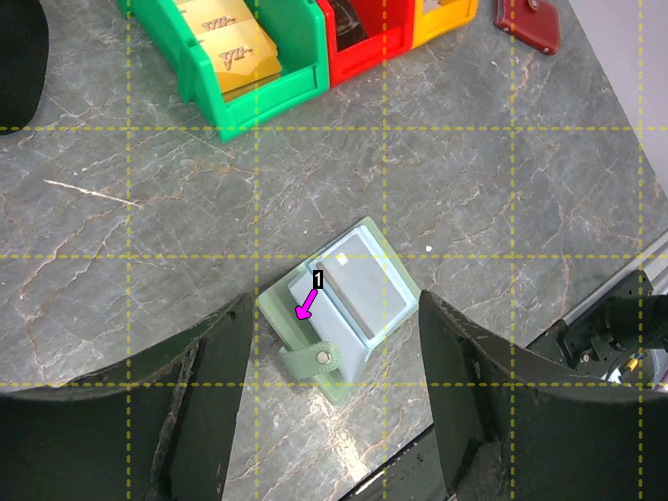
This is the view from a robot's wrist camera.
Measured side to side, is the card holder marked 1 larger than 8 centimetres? yes
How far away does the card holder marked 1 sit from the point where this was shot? 33.8 centimetres
